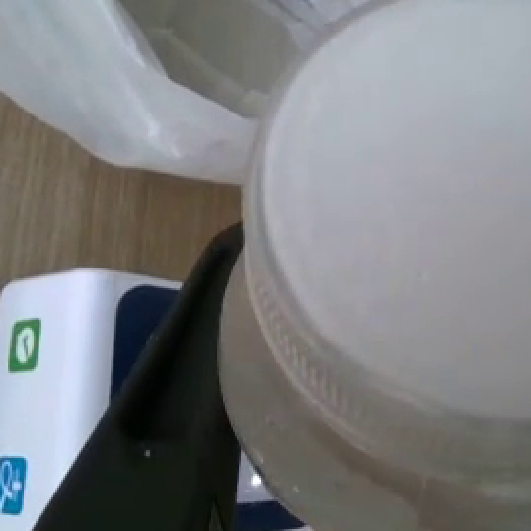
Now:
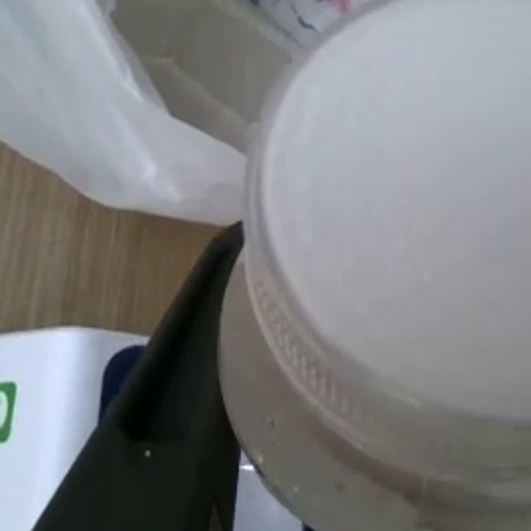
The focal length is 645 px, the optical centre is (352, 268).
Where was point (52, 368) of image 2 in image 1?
[72, 306]
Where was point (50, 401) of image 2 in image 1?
[71, 334]
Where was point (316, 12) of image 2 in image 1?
out of view
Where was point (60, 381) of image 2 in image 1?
[79, 316]
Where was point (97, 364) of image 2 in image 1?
[112, 301]
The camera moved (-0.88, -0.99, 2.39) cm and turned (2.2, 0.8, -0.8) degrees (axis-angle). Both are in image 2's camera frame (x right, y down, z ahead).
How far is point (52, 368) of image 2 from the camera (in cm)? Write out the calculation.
Same point in image 1: (72, 306)
Lens distortion: small
Corrected for the turn = (72, 306) rotated by (-2.2, -0.8, 0.8) degrees = (60, 327)
Shift in y = 327 - 368 = -41 px
Pixels from centre = 327 - 268 = 59 px
Depth = (focal length · move down - pixels from centre · move ahead) / shift = (645 · (-0.99) - 59 · 2.39) / (-41) = (-638.55 - 141.01) / (-41) = -779.56 / (-41) = 19.0 cm
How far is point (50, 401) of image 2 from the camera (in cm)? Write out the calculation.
Same point in image 1: (71, 334)
Lens distortion: small
Corrected for the turn = (71, 334) rotated by (-2.2, -0.8, 0.8) degrees = (58, 356)
Shift in y = 356 - 401 = -45 px
Pixels from centre = 356 - 268 = 88 px
Depth = (focal length · move down - pixels from centre · move ahead) / shift = (645 · (-0.99) - 88 · 2.39) / (-45) = (-638.55 - 210.32) / (-45) = -848.87 / (-45) = 18.9 cm
